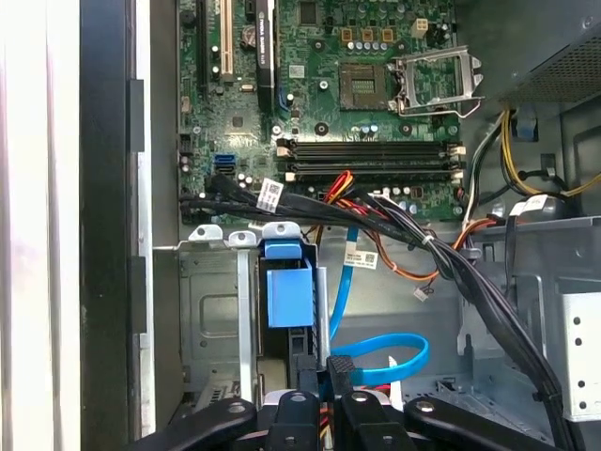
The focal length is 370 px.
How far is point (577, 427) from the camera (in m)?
0.194
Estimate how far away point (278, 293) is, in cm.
17.1
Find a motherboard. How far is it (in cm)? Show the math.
Pixel: (301, 93)
Edges: (180, 110), (454, 110)
Apparent size = 454 - 180 = 274 px
Actual size ≈ 23.4 cm
Depth = focal length * actual size / apparent size = 370 * 23.4 / 274 = 31.6 cm
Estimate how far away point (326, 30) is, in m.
0.325
